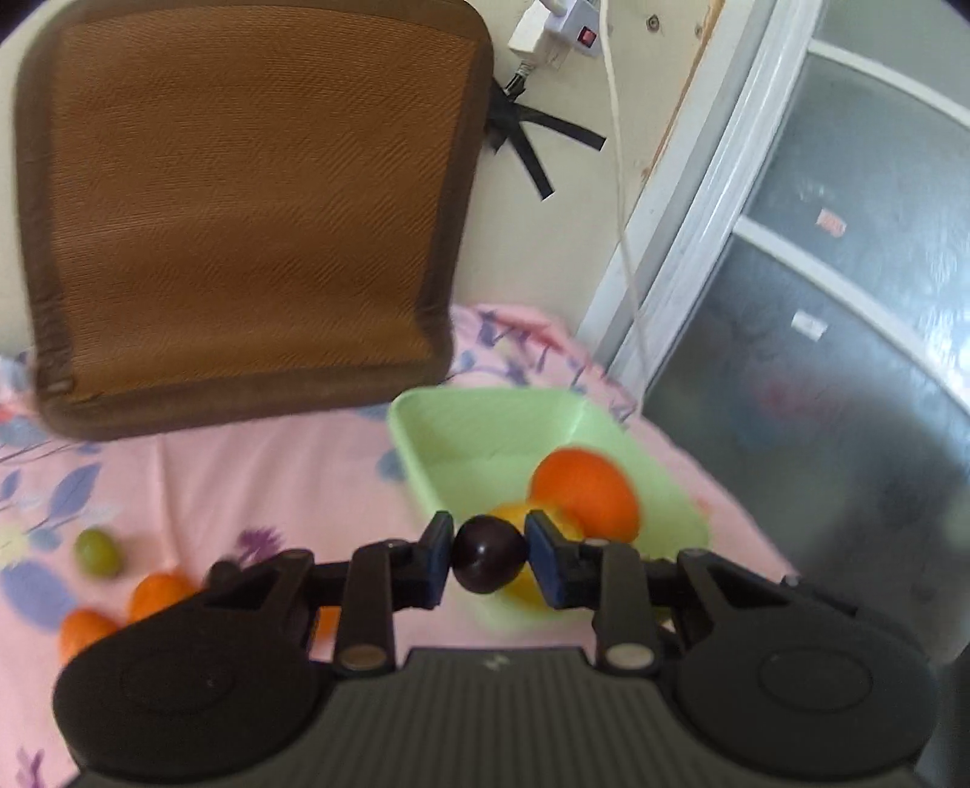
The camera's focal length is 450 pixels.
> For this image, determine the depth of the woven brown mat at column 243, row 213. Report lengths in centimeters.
26.3 cm
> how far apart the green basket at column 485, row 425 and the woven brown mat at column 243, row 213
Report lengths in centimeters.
23.7 cm
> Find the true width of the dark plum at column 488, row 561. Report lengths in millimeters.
23 mm
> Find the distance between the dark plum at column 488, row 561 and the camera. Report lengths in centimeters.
13.1 cm
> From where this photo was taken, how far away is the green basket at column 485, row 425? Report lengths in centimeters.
31.3 cm
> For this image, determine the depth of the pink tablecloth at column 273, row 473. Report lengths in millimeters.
248 mm
